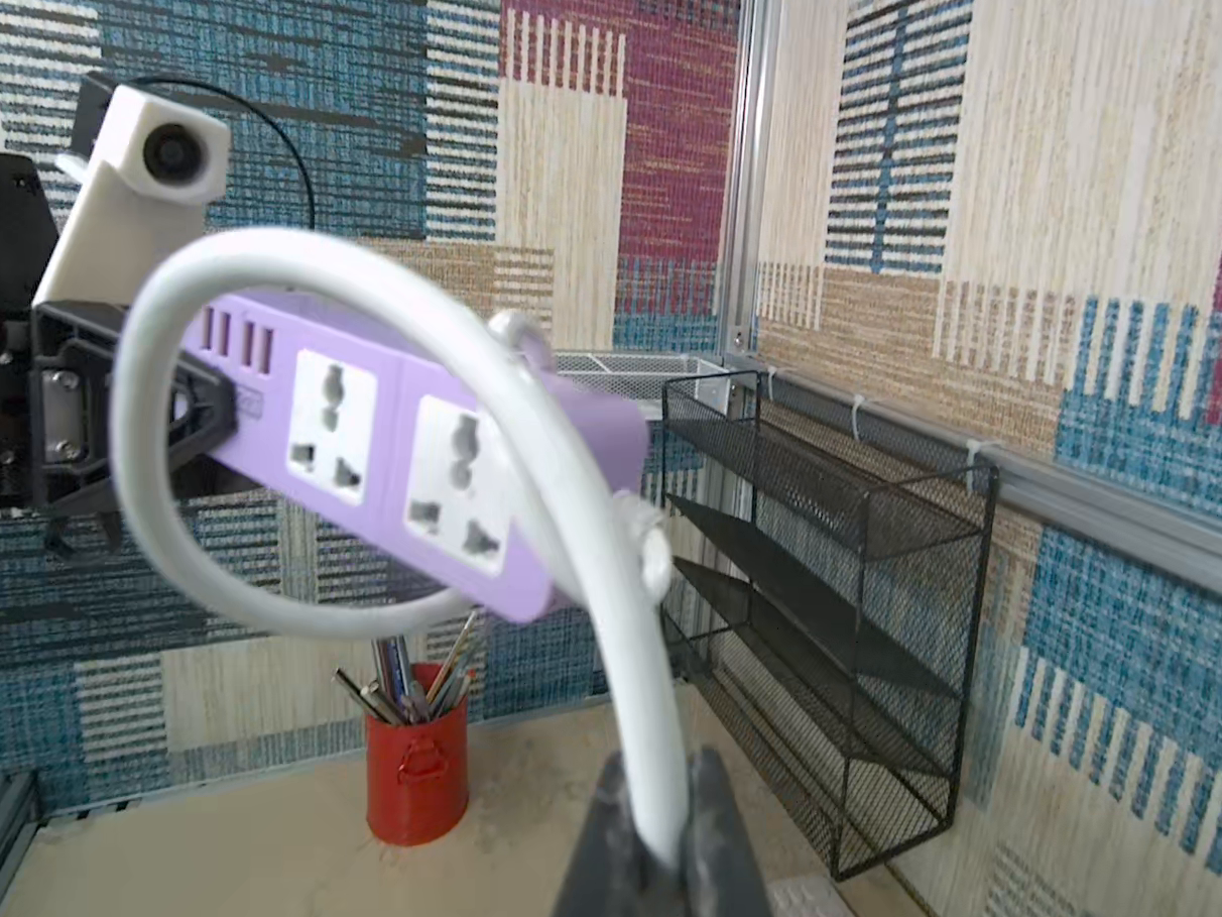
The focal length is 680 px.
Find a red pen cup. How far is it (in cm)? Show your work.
Pixel: (417, 756)
Opposite edges: (367, 770), (467, 770)
Apparent size = 467 - 367 = 100 px
Real size ≈ 8.7 cm
Distance from the camera = focal length · real size / apparent size = 680 · 8.7 / 100 = 59.2 cm
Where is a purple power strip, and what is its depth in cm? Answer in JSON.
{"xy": [249, 335], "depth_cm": 20.2}
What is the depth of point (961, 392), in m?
0.562
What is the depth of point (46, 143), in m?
0.561
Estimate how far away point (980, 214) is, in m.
0.533
